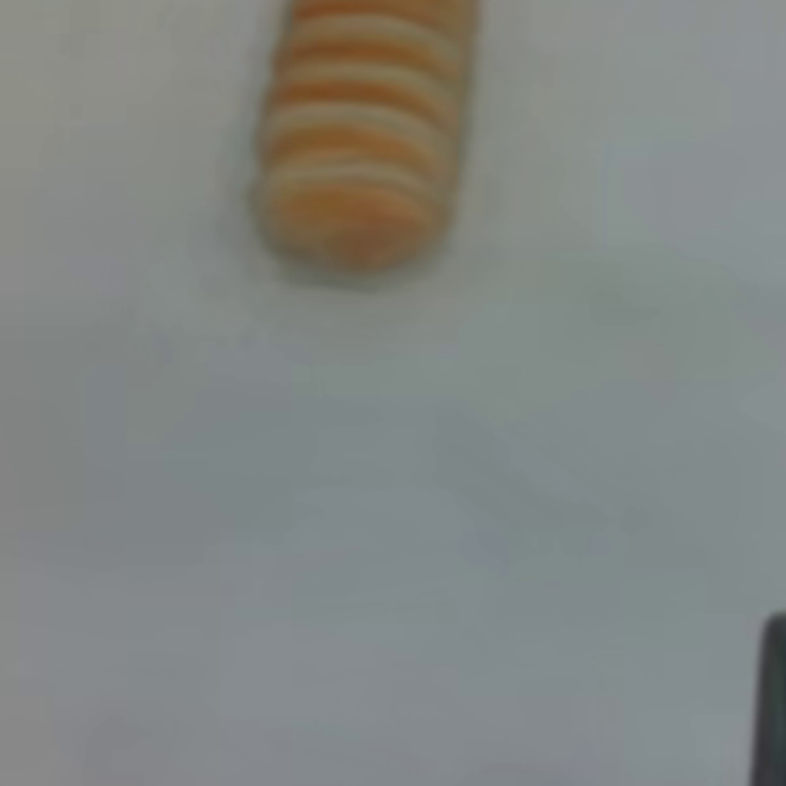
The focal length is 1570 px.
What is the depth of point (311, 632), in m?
0.43
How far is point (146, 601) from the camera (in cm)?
43.5
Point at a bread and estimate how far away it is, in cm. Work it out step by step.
Pixel: (368, 96)
Opposite edges: (275, 65), (467, 92)
Size in the image = √((467 - 275)² + (92 - 65)²) = 194 px
True size ≈ 6.1 cm
Distance = focal length · true size / size in the image = 1570 · 6.1 / 194 = 49.4 cm
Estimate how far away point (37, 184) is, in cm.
50.2
